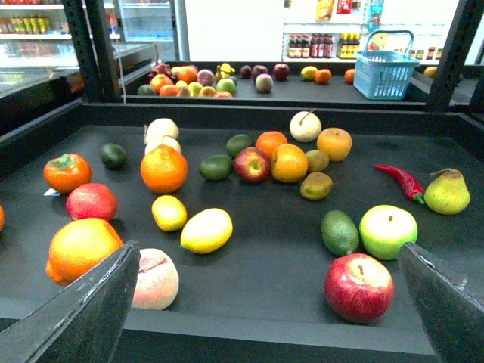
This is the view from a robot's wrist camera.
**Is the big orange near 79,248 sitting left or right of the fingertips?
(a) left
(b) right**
(a) left

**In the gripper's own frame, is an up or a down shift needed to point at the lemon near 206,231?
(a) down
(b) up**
(a) down

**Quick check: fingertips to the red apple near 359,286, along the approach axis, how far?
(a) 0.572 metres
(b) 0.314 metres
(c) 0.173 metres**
(c) 0.173 metres

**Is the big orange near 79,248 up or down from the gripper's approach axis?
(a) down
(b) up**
(a) down

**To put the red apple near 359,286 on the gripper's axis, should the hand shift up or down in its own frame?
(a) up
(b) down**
(b) down

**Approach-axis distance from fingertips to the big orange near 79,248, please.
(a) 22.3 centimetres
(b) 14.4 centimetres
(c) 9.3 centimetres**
(a) 22.3 centimetres

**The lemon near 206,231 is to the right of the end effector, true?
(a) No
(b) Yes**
(a) No

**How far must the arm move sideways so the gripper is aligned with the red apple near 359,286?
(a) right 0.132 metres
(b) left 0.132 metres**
(a) right 0.132 metres

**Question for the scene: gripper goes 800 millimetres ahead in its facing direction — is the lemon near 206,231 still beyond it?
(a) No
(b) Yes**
(a) No

